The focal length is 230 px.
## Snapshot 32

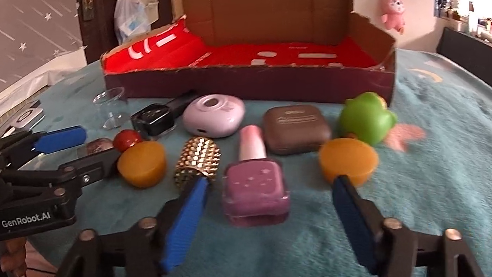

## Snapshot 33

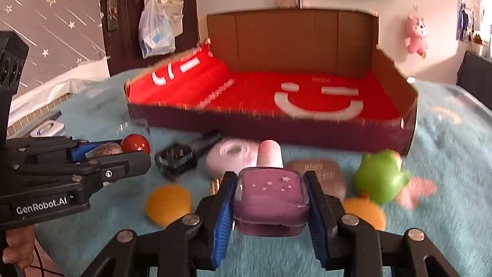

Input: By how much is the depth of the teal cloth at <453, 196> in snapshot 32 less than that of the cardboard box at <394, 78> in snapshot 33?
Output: 147 mm.
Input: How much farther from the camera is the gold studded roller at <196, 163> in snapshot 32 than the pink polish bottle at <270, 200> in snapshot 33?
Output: 29 mm.
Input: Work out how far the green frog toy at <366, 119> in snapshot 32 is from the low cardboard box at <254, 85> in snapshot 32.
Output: 114 mm.
